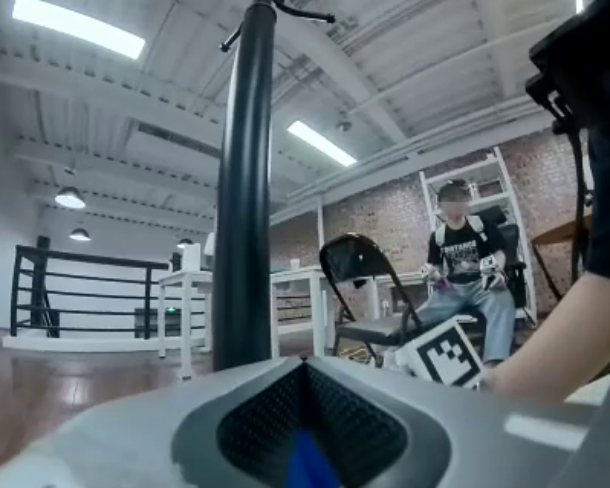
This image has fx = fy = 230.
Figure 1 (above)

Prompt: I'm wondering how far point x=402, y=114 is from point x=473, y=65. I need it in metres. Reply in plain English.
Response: It comes to 1.16 m.

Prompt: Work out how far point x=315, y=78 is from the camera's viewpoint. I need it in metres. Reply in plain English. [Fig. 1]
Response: Depth: 2.37 m.

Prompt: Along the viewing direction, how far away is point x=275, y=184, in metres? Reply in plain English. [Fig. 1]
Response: About 4.53 m from the camera.

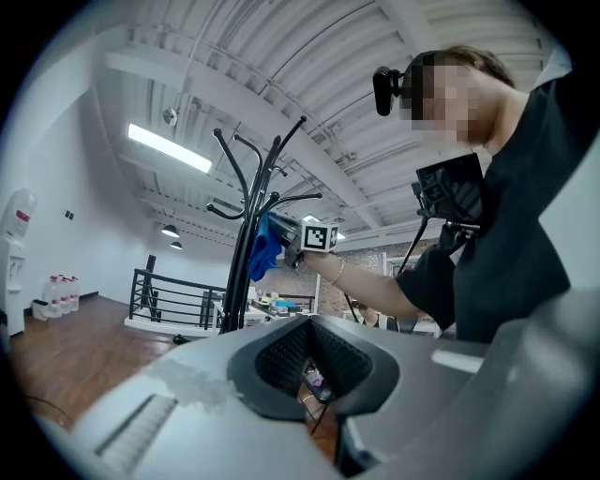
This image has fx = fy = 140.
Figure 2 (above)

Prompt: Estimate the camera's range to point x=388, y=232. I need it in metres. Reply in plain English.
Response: Maybe 3.13 m.

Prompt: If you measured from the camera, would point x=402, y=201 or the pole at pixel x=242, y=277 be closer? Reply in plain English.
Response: Closer: the pole at pixel x=242, y=277

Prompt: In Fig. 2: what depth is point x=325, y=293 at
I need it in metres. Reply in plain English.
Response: Estimated at 4.10 m.

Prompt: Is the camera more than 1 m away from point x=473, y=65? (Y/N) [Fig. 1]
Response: Y

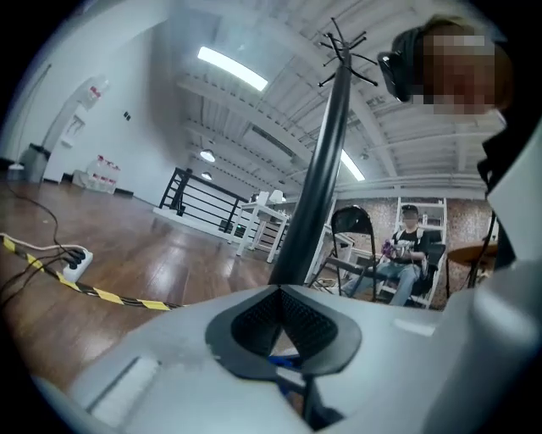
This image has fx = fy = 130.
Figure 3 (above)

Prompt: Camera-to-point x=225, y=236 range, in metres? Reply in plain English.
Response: Somewhere near 2.61 m.

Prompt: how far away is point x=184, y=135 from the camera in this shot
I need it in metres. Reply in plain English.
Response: The camera is 3.69 m from point x=184, y=135.

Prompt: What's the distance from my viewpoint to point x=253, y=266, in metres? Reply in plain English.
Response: About 1.45 m from the camera.

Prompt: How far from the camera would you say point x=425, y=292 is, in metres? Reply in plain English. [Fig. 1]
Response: Maybe 3.03 m.

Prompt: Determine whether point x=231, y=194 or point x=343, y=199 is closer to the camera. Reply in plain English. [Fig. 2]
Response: Point x=343, y=199.

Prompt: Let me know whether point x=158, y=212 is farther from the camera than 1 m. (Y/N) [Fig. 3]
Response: Y

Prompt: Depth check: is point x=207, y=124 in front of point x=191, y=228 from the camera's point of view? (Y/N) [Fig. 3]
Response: N

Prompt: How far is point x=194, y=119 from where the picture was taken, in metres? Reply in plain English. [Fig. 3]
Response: 3.13 m from the camera.

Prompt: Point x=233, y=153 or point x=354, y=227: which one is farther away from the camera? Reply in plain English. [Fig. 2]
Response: Point x=354, y=227.

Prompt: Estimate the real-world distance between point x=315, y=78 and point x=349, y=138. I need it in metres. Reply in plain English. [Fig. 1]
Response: 1.31 m or so.

